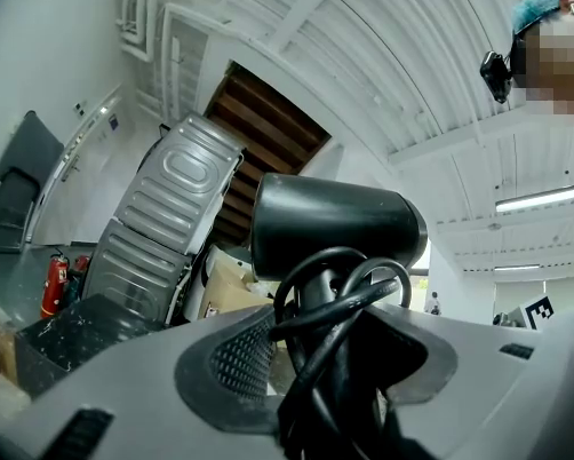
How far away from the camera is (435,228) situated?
2.537m

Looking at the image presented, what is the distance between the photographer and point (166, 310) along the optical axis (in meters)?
0.870

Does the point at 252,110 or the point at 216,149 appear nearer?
the point at 216,149

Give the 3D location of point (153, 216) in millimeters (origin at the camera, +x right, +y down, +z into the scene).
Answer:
(-769, -68, 891)

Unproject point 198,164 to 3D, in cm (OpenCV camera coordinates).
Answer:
(-57.6, -41.3, 102.8)

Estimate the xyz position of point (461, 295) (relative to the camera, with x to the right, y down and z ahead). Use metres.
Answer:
(4.936, 2.009, 3.337)

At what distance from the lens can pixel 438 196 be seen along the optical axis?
198.8 centimetres

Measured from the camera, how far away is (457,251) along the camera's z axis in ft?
9.761

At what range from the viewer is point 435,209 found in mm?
2284

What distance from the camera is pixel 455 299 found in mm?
3401

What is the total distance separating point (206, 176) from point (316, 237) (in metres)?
1.138

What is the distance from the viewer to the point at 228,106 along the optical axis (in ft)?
5.074

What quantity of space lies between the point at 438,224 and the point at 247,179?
3477mm

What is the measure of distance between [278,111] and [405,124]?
133.2cm

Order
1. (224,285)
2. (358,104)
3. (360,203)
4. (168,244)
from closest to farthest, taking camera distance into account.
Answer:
(360,203) < (224,285) < (168,244) < (358,104)

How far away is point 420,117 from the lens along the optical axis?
3.908 feet

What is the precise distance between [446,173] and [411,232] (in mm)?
2526

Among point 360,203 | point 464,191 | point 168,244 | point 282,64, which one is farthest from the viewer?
point 464,191

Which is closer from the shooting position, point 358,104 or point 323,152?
point 358,104

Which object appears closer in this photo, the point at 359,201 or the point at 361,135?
the point at 359,201

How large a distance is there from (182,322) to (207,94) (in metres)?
2.320

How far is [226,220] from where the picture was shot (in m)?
2.696

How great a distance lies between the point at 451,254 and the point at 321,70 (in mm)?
4808
